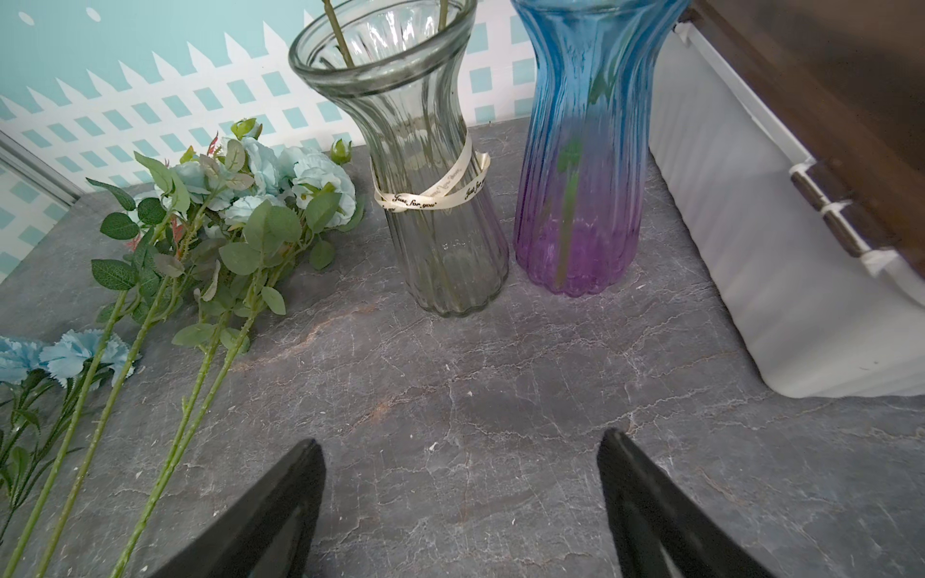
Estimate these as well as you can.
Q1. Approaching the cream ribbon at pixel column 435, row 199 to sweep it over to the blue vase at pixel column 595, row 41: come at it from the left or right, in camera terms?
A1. left

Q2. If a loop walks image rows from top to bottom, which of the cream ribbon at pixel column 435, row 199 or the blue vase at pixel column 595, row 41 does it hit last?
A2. the cream ribbon

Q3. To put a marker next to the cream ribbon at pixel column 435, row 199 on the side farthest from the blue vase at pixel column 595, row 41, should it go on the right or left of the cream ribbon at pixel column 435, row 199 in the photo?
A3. left

